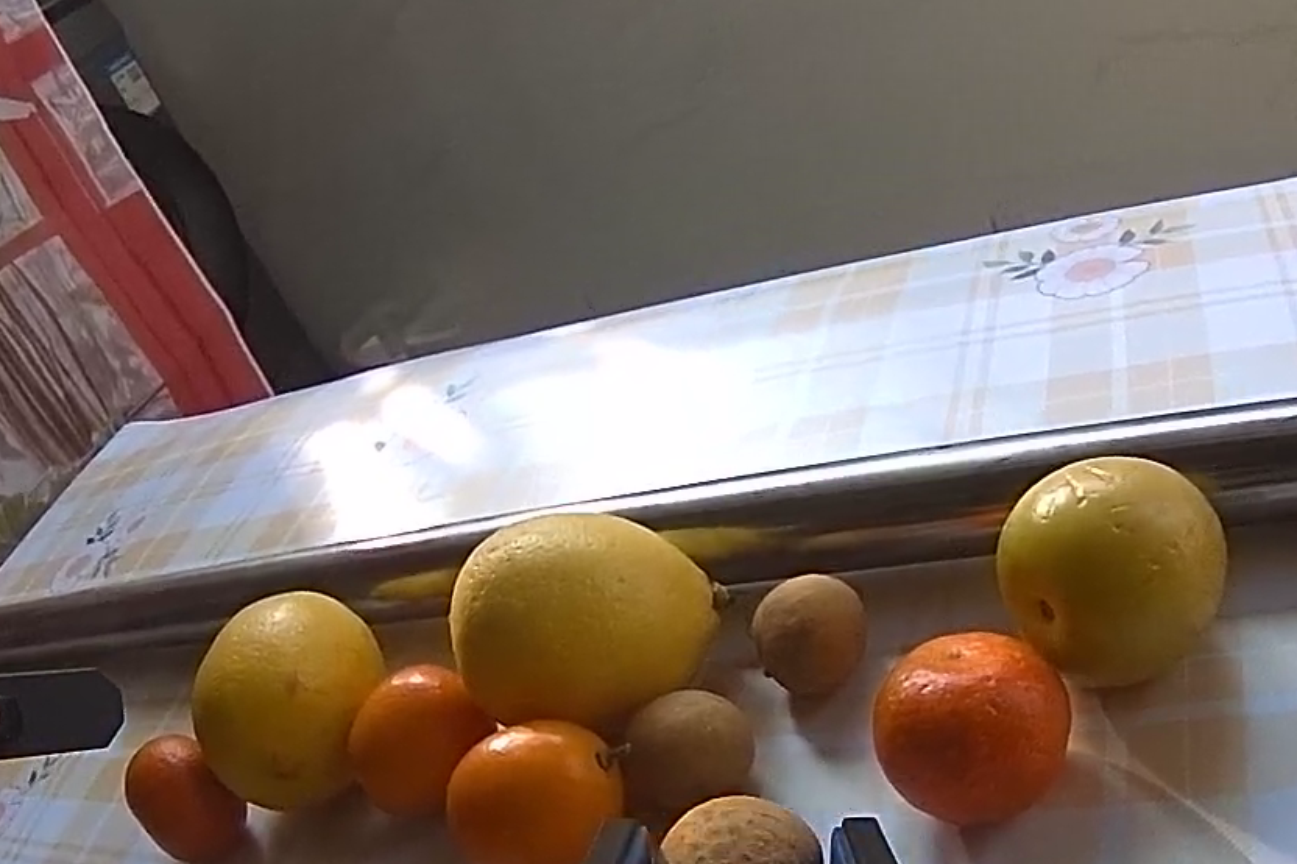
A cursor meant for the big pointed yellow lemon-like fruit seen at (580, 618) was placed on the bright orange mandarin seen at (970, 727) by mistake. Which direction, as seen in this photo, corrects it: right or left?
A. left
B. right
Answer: A
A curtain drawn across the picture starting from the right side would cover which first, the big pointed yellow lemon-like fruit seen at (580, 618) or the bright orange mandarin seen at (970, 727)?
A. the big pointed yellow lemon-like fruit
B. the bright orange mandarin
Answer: B
